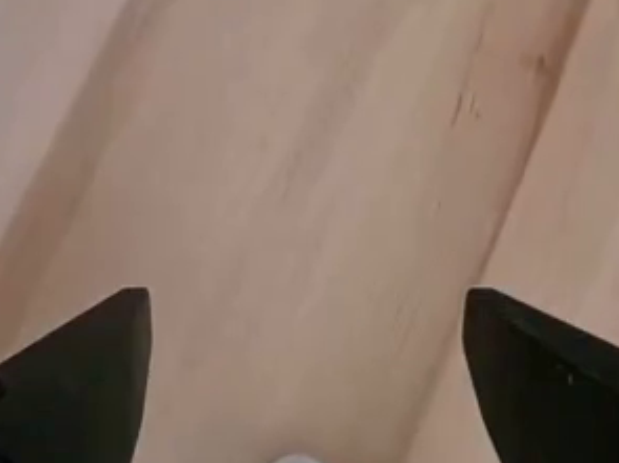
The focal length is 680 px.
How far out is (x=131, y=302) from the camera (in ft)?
0.319

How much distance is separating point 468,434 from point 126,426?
0.520 ft

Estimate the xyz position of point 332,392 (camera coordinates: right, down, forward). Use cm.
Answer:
(0.6, 4.8, 20.8)

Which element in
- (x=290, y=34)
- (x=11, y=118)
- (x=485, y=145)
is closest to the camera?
(x=11, y=118)

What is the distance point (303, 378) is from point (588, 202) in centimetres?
11.6

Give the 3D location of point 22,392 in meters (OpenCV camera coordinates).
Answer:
(-0.029, 0.016, 0.067)

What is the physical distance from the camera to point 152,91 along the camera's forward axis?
0.616ft

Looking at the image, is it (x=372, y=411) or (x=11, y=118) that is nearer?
(x=11, y=118)

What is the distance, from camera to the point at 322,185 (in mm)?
206

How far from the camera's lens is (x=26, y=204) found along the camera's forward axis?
6.95 inches

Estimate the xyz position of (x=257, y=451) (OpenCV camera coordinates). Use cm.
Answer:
(-1.6, 6.4, 20.0)

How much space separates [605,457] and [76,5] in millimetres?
166

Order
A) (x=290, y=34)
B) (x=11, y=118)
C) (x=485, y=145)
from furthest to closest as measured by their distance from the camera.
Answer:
(x=485, y=145) > (x=290, y=34) > (x=11, y=118)

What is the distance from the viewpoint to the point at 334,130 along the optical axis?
20.7cm

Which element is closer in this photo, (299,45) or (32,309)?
(32,309)

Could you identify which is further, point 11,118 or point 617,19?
point 617,19

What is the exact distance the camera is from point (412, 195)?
0.217 metres

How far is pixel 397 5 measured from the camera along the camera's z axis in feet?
0.703

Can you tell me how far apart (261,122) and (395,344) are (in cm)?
8.0

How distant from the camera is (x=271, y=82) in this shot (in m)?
0.200

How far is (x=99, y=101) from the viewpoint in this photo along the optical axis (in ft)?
0.600

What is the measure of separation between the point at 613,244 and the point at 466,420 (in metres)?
0.081

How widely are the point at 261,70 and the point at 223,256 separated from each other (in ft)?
0.184
